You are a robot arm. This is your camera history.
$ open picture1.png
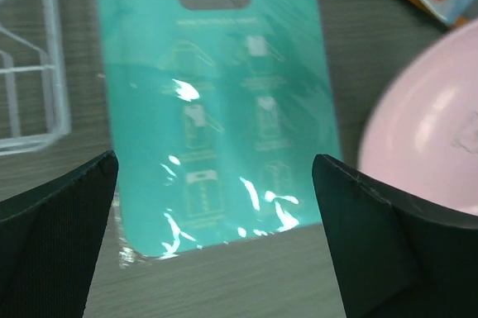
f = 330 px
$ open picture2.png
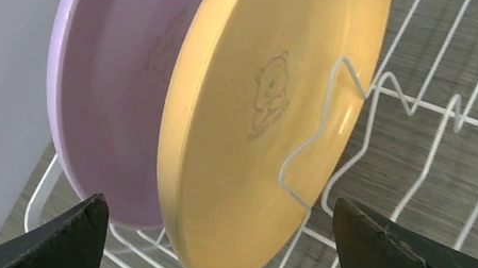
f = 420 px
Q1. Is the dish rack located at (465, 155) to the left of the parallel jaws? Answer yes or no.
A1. no

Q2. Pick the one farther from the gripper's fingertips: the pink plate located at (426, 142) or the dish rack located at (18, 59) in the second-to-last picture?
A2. the dish rack

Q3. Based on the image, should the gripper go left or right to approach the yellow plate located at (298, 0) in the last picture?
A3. right

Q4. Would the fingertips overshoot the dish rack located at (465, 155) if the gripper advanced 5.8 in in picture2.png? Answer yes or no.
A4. yes

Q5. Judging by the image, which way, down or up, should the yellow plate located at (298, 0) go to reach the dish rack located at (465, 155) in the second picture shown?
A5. down

